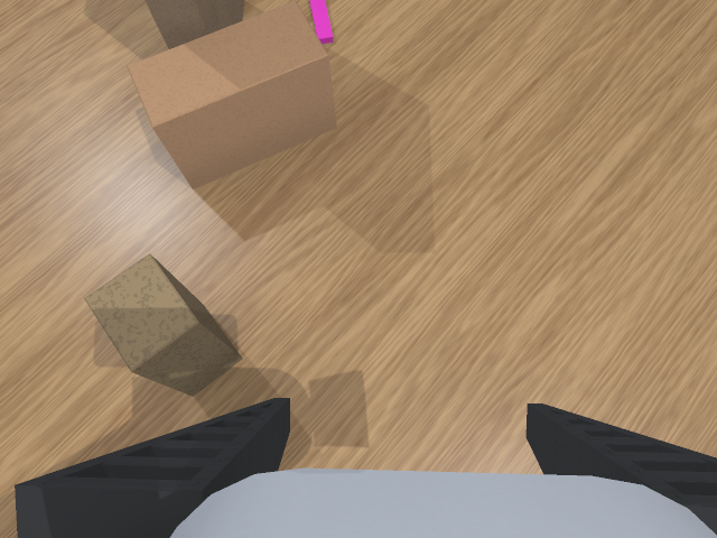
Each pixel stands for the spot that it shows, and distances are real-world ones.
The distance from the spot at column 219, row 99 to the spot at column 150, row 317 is 13 cm.
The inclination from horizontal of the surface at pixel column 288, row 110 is 90°.
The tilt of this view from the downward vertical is 21°.
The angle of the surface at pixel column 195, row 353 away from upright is 0°.
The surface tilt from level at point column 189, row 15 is 90°.
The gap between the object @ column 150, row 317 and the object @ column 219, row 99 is 8 cm.
